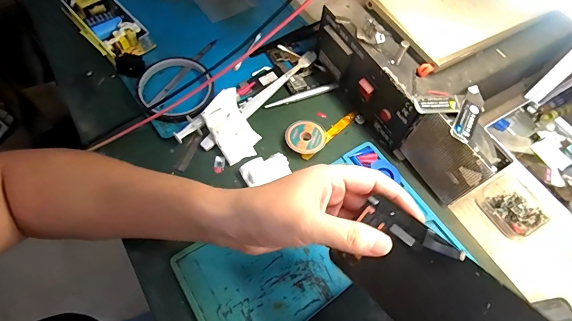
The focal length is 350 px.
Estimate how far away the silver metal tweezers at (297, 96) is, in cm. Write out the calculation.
Edges: (264, 107), (337, 84)
True size parallel to the image plane ≈ 9.5 cm
Size in the image = sqrt((337 - 264)^2 + (107 - 84)^2) = 77 px
Distance from the camera = focal length * true size / size in the image = 350 * 9.5 / 77 = 43.2 cm
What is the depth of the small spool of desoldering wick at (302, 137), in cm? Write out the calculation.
Edges: (284, 137), (326, 137)
True size parallel to the image plane ≈ 4.8 cm
Size in the image = 326 - 284 = 42 px
Distance from the camera = focal length * true size / size in the image = 350 * 4.8 / 42 = 40.0 cm
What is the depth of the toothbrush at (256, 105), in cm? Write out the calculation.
Edges: (202, 147), (314, 52)
True size parallel to the image plane ≈ 17.4 cm
Size in the image = sqrt((314 - 202)^2 + (147 - 52)^2) = 147 px
Distance from the camera = focal length * true size / size in the image = 350 * 17.4 / 147 = 41.4 cm
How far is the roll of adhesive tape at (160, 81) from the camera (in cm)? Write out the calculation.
Edges: (136, 90), (213, 90)
True size parallel to the image plane ≈ 9.1 cm
Size in the image = 213 - 136 = 77 px
Distance from the camera = focal length * true size / size in the image = 350 * 9.1 / 77 = 41.4 cm
